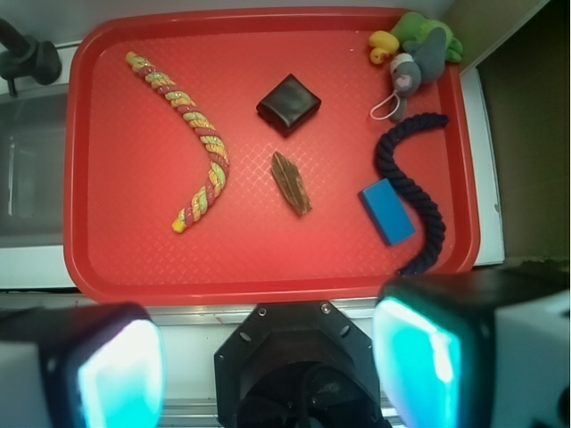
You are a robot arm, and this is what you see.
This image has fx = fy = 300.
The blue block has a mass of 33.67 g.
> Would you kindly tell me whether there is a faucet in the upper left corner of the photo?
Yes, part of a dark faucet can be seen there.
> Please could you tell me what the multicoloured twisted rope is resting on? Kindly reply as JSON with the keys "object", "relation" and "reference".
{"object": "multicoloured twisted rope", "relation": "on", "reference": "red tray"}
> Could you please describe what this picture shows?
A camera looks down at a tray holding two ropes, a few small toys, a block, a dark shiny square item and a brown leaf-like piece, with parts of a gripper at the bottom edge.
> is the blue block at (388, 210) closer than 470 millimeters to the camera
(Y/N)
Y
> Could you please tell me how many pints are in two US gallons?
There are 16 US pints in two US gallons.
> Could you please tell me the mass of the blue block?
The blue block has a mass of 33.67 g.
